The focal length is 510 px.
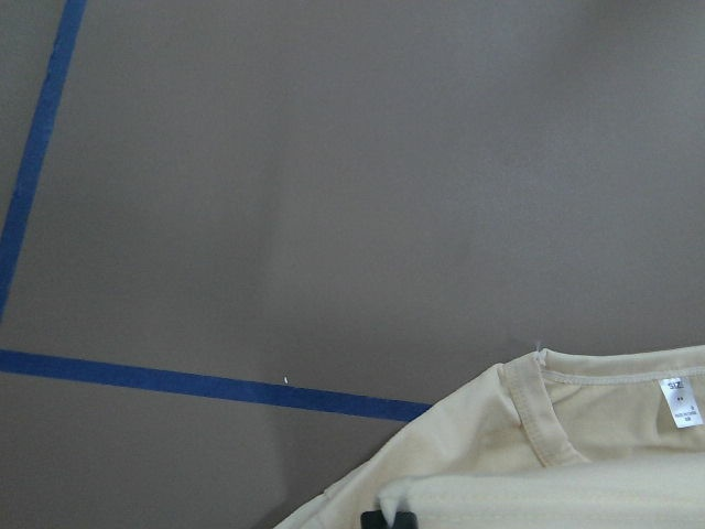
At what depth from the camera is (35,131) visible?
25.4cm

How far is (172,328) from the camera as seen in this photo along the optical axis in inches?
9.76

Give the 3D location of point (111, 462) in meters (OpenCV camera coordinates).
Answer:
(-0.110, 0.089, 0.234)

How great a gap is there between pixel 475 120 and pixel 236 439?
0.696 ft

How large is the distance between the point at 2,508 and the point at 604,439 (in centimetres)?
29.1

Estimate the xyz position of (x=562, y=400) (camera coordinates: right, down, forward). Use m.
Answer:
(0.110, 0.070, 0.270)

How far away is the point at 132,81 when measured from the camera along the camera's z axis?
0.27 meters

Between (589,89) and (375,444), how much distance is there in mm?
239

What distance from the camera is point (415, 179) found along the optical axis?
280 millimetres

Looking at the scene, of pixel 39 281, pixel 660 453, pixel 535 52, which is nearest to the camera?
pixel 39 281

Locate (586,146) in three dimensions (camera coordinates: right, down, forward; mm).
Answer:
(136, -71, 299)

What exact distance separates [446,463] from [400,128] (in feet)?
0.58

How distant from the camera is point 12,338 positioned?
236 mm

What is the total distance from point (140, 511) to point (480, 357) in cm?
17.9

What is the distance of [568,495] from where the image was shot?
0.21 m

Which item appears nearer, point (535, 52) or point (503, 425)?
point (503, 425)

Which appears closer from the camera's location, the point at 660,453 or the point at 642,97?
the point at 660,453

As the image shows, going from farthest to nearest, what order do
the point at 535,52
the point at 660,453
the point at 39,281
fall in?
1. the point at 535,52
2. the point at 660,453
3. the point at 39,281

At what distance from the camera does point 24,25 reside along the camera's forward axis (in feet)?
0.86

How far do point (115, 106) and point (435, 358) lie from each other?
0.687 feet

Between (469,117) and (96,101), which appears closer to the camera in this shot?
(96,101)

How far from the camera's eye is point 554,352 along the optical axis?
275 millimetres

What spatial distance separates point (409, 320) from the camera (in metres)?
0.27
